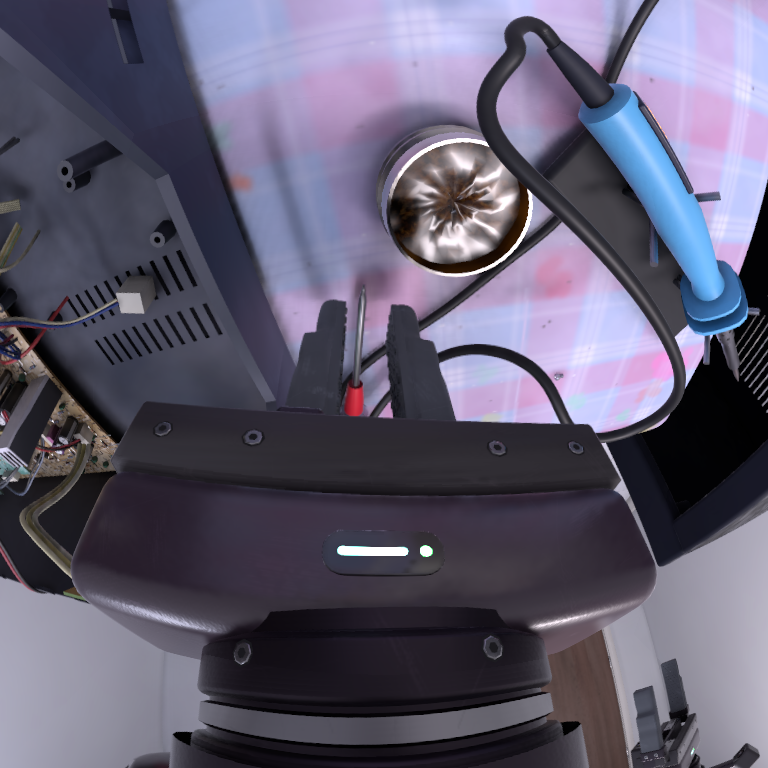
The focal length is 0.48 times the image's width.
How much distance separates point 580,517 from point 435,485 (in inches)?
1.16

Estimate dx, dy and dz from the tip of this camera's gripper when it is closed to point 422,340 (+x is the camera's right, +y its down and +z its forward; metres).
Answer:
(0.021, 0.012, -0.029)

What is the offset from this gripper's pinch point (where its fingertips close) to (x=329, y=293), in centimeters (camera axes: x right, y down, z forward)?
(-1.9, -1.7, 1.3)

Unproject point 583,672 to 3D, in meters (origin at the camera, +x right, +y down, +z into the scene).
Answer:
(1.304, 1.886, 1.647)

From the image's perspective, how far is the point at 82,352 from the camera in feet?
0.550

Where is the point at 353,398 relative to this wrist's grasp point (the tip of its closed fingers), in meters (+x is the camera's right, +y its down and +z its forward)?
(-0.010, 0.036, 0.048)

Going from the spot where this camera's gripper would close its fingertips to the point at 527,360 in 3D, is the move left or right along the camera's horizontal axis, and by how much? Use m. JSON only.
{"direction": "right", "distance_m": 0.065}

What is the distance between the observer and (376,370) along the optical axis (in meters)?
0.215

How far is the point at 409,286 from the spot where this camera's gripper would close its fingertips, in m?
0.032

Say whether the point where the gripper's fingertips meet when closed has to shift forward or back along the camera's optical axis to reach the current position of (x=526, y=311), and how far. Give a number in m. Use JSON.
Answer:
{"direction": "forward", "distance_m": 0.031}

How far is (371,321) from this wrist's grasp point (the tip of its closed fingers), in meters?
0.029

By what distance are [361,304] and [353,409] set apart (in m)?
0.070

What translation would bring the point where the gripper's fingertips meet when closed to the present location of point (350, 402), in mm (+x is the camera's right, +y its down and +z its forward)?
(-12, 38, 50)

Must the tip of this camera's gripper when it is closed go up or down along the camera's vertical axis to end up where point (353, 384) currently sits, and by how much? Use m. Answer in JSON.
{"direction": "down", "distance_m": 0.028}

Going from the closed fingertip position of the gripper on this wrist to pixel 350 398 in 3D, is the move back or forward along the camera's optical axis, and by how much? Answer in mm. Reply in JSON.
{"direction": "forward", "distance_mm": 49}

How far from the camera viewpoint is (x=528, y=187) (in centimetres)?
7.2

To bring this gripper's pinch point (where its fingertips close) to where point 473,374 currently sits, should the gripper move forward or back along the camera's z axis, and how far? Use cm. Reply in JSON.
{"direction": "forward", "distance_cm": 6.4}

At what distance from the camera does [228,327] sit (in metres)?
0.129

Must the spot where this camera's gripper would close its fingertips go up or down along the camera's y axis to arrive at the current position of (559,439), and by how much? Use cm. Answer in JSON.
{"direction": "down", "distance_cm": 4.0}
